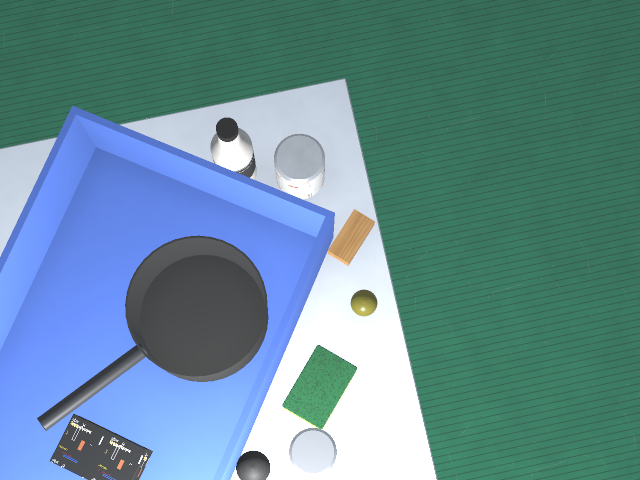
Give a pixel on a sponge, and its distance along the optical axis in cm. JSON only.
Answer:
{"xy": [319, 387], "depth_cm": 185.2}

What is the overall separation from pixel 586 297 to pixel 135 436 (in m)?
1.213

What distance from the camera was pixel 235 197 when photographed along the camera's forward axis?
1888 millimetres

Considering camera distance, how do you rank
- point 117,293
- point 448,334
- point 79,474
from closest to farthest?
point 79,474 < point 117,293 < point 448,334

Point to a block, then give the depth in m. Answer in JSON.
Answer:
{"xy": [351, 237], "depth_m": 1.904}

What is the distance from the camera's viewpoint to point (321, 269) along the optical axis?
6.296 ft

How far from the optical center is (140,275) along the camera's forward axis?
5.988 ft

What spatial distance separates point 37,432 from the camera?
186.5 centimetres

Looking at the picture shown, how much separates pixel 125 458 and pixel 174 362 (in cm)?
16.5

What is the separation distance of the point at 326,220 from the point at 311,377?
0.247 meters

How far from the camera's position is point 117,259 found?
191.8 centimetres

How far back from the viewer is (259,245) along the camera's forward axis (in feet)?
6.310

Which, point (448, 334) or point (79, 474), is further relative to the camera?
point (448, 334)

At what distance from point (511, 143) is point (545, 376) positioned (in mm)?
513

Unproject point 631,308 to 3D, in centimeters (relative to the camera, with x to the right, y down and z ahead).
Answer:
(66.5, 14.6, 271.9)

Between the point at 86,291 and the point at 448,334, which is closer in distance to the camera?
the point at 86,291

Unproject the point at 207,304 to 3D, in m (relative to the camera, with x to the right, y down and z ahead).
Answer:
(-0.168, 0.096, 1.901)

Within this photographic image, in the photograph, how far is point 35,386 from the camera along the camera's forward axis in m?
1.879

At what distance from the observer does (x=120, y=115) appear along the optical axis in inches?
110.33
